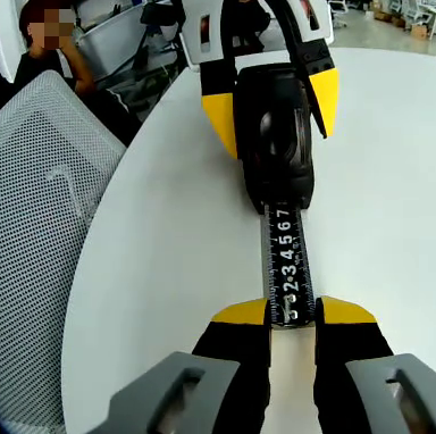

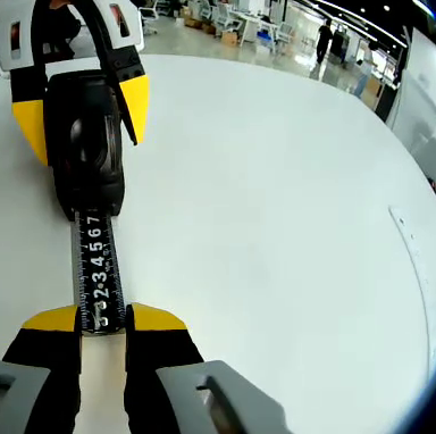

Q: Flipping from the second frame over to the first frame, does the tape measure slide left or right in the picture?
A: Right
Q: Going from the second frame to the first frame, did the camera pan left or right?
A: Left
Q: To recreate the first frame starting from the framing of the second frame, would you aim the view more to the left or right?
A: Left
